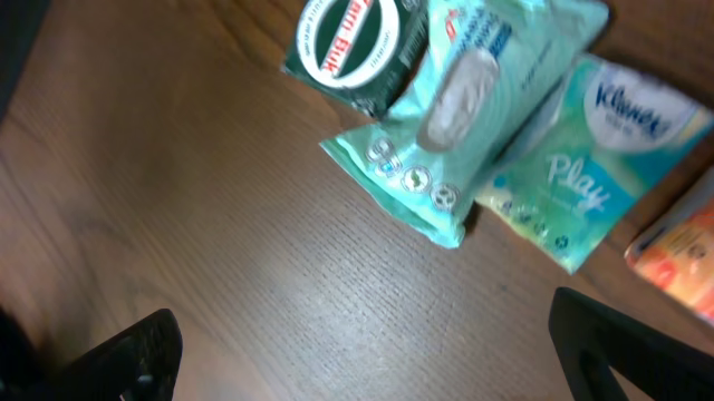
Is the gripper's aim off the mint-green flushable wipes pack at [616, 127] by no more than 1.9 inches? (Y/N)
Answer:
N.
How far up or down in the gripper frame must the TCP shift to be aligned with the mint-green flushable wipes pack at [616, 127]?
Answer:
Up 1.5 inches.
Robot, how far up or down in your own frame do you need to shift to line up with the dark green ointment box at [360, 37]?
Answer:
Up 2.8 inches.
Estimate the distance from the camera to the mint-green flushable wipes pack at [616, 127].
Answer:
5.4 inches.
